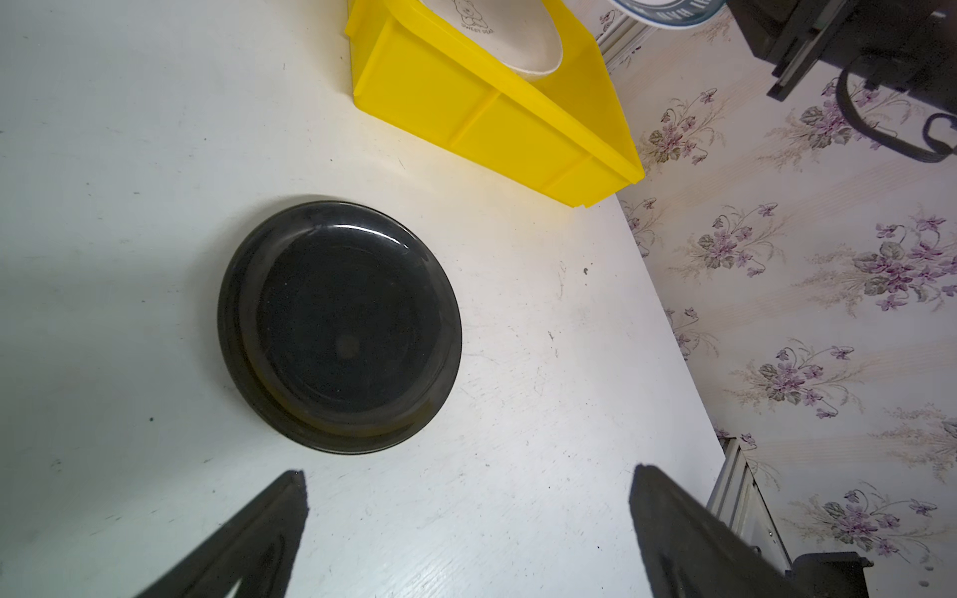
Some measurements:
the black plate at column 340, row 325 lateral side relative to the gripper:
Left.
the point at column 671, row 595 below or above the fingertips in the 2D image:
Below.
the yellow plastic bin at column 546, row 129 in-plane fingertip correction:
7.7 cm to the right, then 7.6 cm up.
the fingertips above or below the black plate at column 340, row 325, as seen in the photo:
Below.
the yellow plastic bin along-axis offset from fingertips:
30.1 cm.
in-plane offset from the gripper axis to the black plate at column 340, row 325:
8.1 cm to the left, then 2.3 cm down.
